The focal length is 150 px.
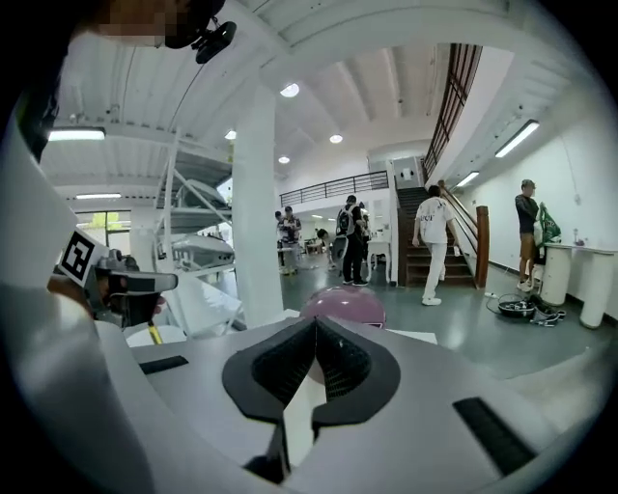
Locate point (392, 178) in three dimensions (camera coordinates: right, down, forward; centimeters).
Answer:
(127.2, -110.8, 213.8)

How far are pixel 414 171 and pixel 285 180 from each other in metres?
6.84

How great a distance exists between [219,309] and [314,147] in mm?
8300

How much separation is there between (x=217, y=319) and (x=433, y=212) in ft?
8.39

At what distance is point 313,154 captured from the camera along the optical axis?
23.123 ft

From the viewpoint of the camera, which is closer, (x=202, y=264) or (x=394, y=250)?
(x=202, y=264)

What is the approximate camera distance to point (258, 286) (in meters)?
0.97

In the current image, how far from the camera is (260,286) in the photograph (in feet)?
3.20

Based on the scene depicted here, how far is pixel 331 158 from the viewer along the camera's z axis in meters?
6.74

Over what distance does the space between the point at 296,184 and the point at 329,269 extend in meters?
5.80

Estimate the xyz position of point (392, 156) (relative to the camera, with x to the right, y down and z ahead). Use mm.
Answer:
(3544, -4117, 5680)

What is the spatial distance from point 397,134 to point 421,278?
21.584 ft

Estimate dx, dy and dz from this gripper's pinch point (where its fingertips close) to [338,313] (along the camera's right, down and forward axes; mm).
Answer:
(68, 131, 265)

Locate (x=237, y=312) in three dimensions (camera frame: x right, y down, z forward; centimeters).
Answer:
(-64.0, 54.2, 103.7)

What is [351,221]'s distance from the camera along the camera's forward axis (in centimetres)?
234.5

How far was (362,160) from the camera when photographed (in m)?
6.20

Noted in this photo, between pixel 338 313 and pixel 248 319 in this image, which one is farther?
pixel 248 319

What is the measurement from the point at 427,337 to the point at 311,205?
7.50m

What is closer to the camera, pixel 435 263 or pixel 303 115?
pixel 435 263

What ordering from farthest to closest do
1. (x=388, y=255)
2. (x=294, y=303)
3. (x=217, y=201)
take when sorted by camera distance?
1. (x=388, y=255)
2. (x=294, y=303)
3. (x=217, y=201)

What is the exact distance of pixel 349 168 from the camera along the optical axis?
652.5 centimetres

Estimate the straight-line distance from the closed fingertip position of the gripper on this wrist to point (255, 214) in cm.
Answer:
97.4

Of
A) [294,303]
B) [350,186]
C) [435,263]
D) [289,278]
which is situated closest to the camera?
[435,263]

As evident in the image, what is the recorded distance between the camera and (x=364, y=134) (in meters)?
5.75

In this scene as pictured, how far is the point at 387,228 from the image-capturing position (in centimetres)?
253.1

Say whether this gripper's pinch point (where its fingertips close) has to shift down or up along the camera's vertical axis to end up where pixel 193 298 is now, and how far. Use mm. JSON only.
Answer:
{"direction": "down", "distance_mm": 512}

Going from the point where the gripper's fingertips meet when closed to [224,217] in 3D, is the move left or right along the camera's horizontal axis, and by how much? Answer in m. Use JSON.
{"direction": "left", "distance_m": 0.668}
